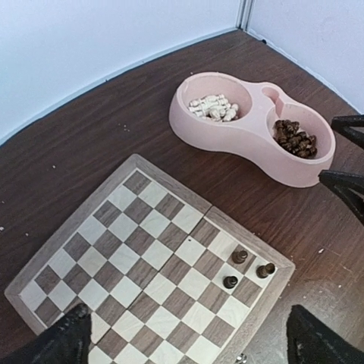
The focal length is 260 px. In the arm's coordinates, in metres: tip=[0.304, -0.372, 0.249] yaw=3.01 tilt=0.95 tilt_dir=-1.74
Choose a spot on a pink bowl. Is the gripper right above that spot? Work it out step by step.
Pink bowl: pixel (230, 146)
Going straight down, the gripper lands at: (181, 323)
Gap right in the image ≈ 0.076 m
Gap up in the image ≈ 0.265 m
Image right, in the arm's axes = (cos(yaw), sin(yaw)) = (cos(3.01), sin(3.01)) = (-0.991, 0.131)
Image up, in the arm's axes = (-sin(yaw), cos(yaw)) = (-0.131, -0.991)
Move = gap right × image right + gap up × image up = 0.076 × (-0.991, 0.131) + 0.265 × (-0.131, -0.991) = (-0.110, -0.253) m
Target = tip + move = (0.304, -0.372) + (-0.110, -0.253) = (0.194, -0.625) m
Length of the move = √((-0.110)² + (-0.253)²) = 0.276 m
Lined up (within 0.02 m)? 0.276 ≥ 0.02, so no
